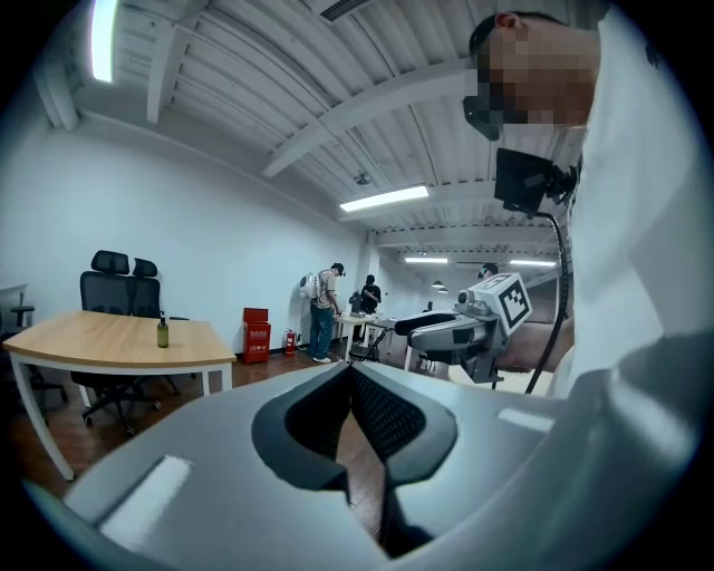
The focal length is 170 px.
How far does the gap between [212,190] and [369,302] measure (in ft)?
8.350

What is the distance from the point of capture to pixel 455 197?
5.062ft

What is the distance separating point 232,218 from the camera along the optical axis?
4.619 feet

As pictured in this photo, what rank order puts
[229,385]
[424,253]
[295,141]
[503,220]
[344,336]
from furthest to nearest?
[424,253] > [344,336] > [503,220] > [295,141] > [229,385]

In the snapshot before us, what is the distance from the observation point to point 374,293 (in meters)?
2.755

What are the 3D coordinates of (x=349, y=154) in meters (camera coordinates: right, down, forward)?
(-0.069, -1.283, 1.424)

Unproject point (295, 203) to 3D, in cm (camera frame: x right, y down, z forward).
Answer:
(-78.3, -102.6, 195.4)

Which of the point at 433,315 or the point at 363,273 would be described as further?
the point at 363,273

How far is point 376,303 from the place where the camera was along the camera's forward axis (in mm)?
2777

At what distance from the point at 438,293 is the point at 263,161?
13.112ft

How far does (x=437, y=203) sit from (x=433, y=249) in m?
2.100

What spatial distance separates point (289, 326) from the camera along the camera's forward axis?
6.858 feet

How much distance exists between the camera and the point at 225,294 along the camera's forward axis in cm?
145.1

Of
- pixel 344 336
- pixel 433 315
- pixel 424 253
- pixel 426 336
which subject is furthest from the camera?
pixel 424 253

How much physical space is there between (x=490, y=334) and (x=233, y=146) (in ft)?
7.519

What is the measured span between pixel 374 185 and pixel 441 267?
2.661m

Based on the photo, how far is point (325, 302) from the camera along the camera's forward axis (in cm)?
208.2

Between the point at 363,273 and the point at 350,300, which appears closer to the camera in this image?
the point at 350,300

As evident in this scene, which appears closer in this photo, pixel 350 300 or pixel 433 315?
pixel 433 315

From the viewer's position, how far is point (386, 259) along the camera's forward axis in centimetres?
392.8

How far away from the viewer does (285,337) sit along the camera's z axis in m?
2.045

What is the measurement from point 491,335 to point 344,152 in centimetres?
185.1

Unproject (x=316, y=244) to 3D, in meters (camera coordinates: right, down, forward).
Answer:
(-0.574, -0.559, 2.320)
